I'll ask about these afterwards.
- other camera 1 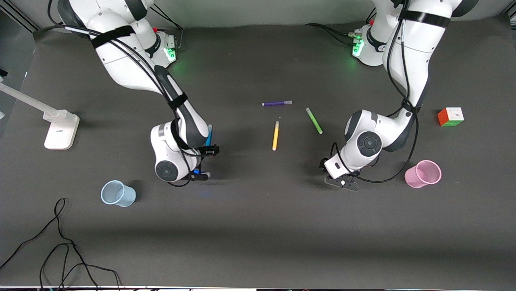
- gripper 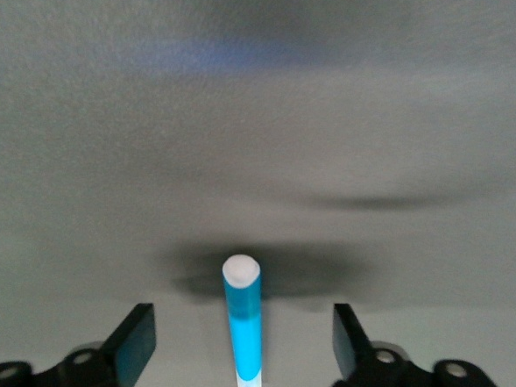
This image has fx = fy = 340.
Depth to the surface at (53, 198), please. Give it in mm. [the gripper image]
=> 123 millimeters
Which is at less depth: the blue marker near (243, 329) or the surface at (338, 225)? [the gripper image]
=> the surface at (338, 225)
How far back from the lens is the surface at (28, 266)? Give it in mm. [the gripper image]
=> 151 millimeters
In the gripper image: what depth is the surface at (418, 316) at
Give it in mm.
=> 156 millimeters
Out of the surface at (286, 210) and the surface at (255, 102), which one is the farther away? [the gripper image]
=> the surface at (286, 210)
